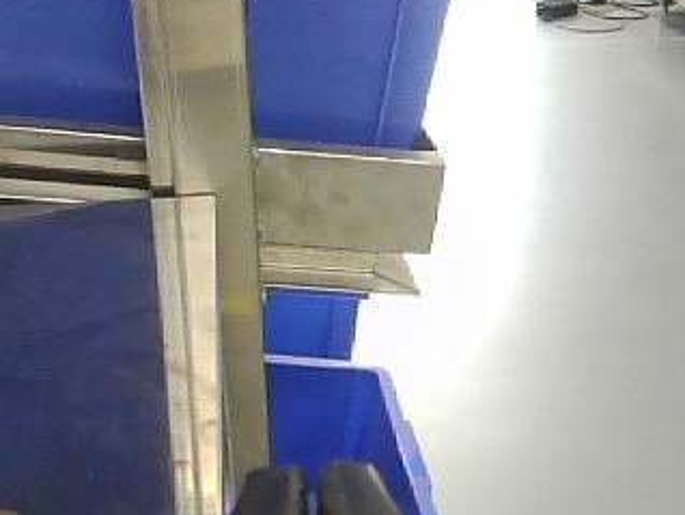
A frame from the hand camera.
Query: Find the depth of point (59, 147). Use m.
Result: 0.673 metres
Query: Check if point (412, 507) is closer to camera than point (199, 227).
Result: no
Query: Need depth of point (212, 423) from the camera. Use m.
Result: 0.426 metres
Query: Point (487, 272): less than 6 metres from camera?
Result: yes
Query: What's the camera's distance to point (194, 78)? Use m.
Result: 0.620 metres
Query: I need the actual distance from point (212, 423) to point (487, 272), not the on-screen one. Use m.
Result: 2.233 metres
